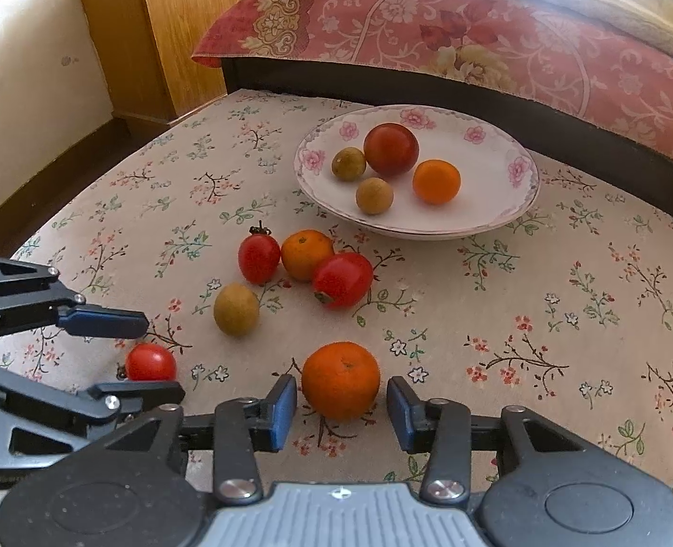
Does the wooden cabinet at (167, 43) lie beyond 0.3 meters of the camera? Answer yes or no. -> Yes
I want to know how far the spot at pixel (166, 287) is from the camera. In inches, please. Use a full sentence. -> From where the picture was taken, the spot at pixel (166, 287) is about 8.7 inches away.
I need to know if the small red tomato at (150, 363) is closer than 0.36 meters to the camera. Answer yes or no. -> Yes
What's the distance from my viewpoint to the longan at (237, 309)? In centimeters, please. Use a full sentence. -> The longan at (237, 309) is at a depth of 18.1 centimeters.
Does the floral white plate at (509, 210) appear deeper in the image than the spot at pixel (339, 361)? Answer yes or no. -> Yes
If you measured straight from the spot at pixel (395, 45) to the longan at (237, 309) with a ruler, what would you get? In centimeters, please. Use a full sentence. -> The actual distance between the spot at pixel (395, 45) and the longan at (237, 309) is close to 31.6 centimeters.
